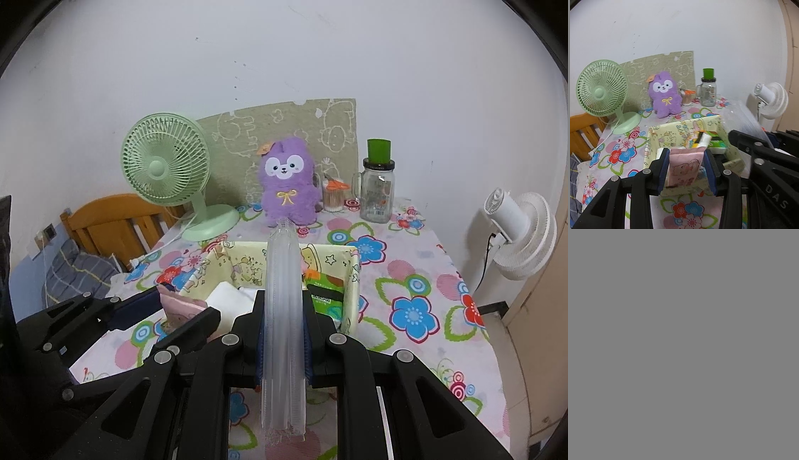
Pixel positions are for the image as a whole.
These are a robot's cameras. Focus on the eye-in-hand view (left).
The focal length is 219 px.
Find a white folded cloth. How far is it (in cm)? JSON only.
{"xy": [227, 297], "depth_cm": 26.3}
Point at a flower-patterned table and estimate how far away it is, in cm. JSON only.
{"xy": [419, 255], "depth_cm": 35.6}
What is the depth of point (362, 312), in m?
0.28
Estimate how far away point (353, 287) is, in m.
0.20
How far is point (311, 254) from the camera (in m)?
0.27
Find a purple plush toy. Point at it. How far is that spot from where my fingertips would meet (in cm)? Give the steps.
Where the fingertips would meet: at (284, 302), depth ~ 12.9 cm
Purple plush toy: at (288, 181), depth ~ 47.1 cm
Forward = object depth - fingertip depth = 47.1 - 12.9 = 34.2 cm
Right of the fingertips ~ 1.2 cm
Down from the fingertips ~ -17.2 cm
Distance = sqrt(forward**2 + right**2 + down**2) = sqrt(34.2**2 + 1.2**2 + (-17.2)**2) = 38.3 cm
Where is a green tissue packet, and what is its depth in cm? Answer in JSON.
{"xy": [325, 295], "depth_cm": 24.5}
